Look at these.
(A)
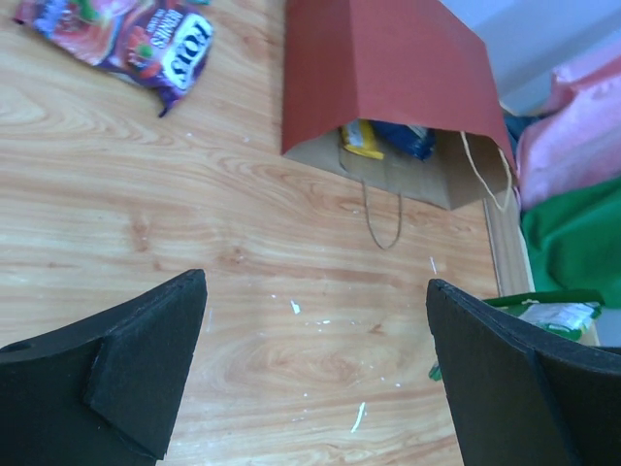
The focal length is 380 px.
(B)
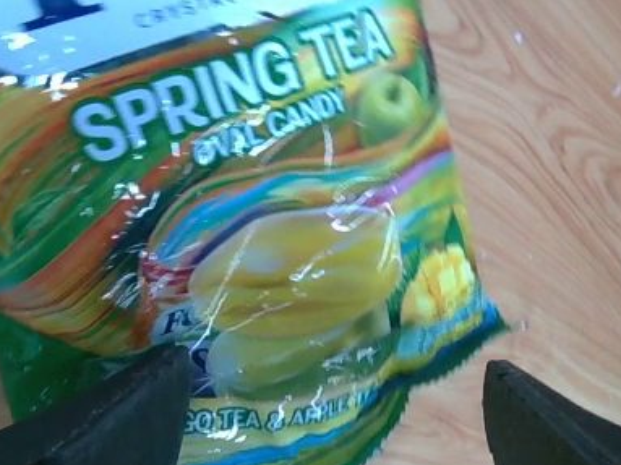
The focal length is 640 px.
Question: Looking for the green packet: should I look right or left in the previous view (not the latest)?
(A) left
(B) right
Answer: (B)

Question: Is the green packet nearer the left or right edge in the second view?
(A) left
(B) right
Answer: (A)

